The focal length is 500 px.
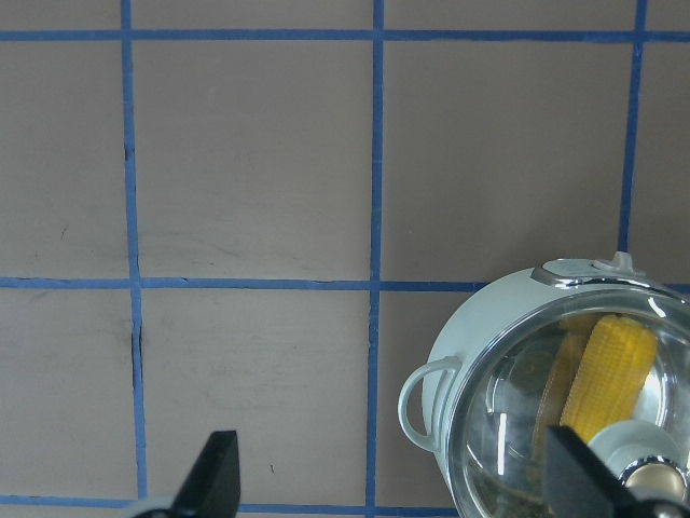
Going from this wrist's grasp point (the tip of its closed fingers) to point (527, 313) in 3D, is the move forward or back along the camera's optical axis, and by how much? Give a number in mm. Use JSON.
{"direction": "forward", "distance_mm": 204}

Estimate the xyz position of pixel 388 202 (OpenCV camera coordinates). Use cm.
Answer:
(3.8, -5.4, 48.5)

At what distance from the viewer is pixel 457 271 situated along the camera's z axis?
1.611 feet

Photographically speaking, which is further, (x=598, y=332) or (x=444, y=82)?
(x=444, y=82)

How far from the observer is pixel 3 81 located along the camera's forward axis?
480 mm

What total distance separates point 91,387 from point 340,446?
26.4cm

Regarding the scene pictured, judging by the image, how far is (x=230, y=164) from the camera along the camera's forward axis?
48.4 cm

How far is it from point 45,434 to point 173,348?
0.551 ft

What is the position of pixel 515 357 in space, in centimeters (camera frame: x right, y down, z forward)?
(15.2, 9.1, 45.6)

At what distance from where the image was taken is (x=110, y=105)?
48.0cm

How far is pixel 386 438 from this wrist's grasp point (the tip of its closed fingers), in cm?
37.4

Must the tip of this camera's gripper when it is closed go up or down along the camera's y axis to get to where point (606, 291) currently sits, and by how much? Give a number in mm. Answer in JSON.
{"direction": "up", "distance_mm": 34}

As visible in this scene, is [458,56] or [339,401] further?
[339,401]

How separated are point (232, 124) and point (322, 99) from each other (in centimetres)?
9.0

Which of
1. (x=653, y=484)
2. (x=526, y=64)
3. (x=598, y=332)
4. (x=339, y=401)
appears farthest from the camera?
(x=339, y=401)

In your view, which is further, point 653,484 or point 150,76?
point 150,76

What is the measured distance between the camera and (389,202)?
0.485 meters

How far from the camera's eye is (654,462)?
316mm

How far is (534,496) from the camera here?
16.69 inches

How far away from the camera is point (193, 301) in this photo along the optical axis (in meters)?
0.500

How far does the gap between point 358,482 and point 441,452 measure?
0.553 feet

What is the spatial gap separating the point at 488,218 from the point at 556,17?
19.5 cm

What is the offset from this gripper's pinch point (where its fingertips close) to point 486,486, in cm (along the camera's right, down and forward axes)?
(9.9, 12.5, 24.1)

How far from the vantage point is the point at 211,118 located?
479 millimetres

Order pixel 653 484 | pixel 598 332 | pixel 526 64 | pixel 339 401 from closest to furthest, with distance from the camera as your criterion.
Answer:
pixel 653 484, pixel 598 332, pixel 526 64, pixel 339 401

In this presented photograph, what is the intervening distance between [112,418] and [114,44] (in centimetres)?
37.2

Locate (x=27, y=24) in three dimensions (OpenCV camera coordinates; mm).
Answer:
(-308, -223, 473)
